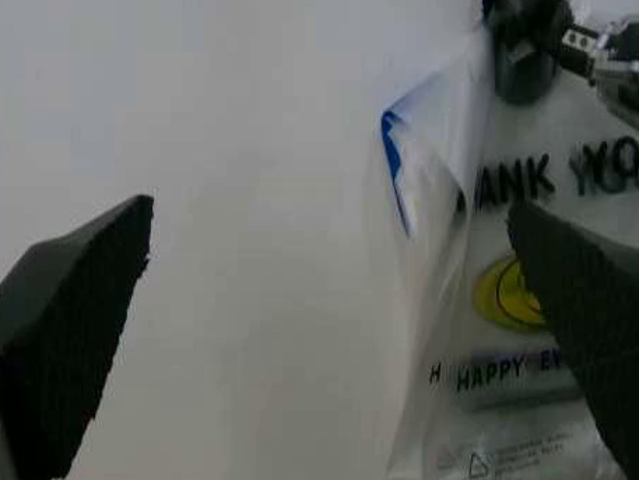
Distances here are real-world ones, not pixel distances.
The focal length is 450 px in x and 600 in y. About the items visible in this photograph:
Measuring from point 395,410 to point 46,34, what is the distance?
0.450m

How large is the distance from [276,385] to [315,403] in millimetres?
44

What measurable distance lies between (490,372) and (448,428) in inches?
2.41

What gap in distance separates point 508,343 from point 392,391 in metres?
0.123

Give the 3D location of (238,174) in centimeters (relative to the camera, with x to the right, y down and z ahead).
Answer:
(-8.1, -4.9, 44.6)

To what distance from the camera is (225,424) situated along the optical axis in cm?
47.0

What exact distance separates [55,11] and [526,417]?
21.86 inches

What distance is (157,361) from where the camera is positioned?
0.455 meters

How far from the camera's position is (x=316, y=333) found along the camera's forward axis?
18.58 inches

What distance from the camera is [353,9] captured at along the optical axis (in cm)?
44.3

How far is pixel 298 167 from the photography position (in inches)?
17.83

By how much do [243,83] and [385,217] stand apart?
0.175 m

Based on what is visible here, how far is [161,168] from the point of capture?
437 millimetres

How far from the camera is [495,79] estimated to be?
45.2cm

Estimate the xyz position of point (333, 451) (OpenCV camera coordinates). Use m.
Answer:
(0.015, 0.166, 0.487)

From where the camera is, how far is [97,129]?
1.396ft

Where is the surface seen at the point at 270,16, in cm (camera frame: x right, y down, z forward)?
(-4.8, -16.5, 43.5)

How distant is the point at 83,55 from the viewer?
1.368ft
